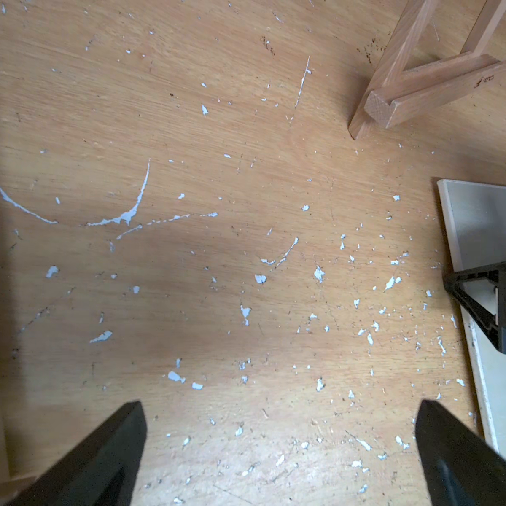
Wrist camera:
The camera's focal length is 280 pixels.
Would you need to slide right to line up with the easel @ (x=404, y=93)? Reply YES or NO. YES
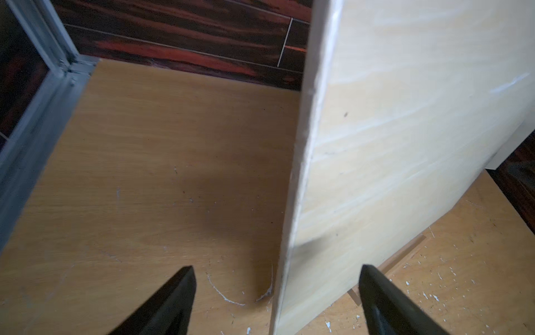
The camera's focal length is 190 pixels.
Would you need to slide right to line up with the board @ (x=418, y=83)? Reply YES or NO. YES
